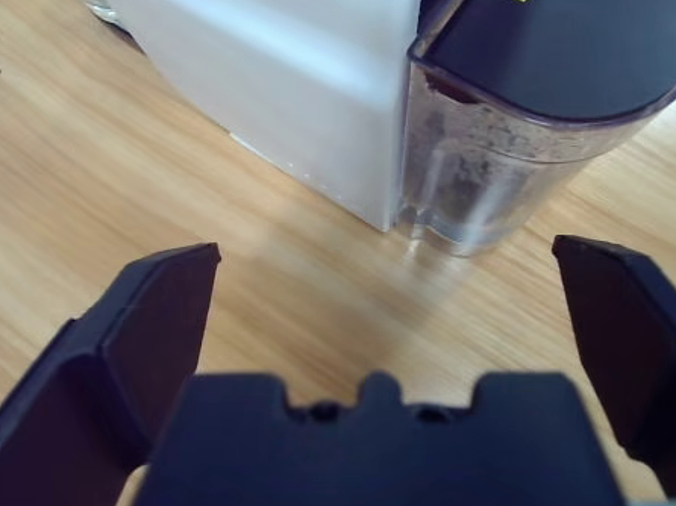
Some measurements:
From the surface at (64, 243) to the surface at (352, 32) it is 253 mm.
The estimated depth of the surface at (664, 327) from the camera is 73 mm.
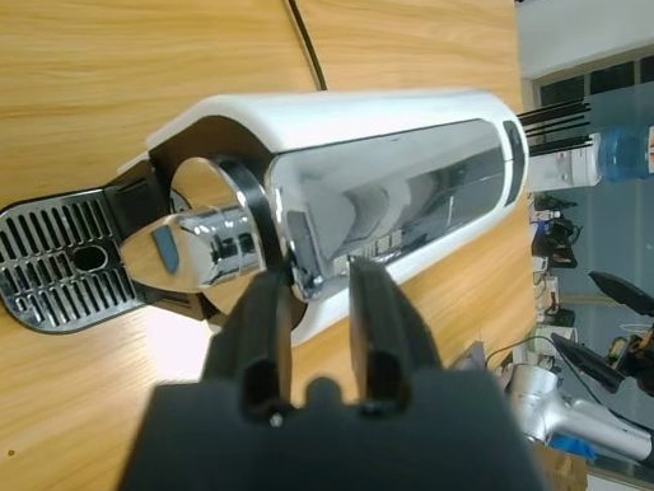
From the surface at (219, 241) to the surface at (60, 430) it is 220 mm.
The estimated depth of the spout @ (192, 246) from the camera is 141 mm.
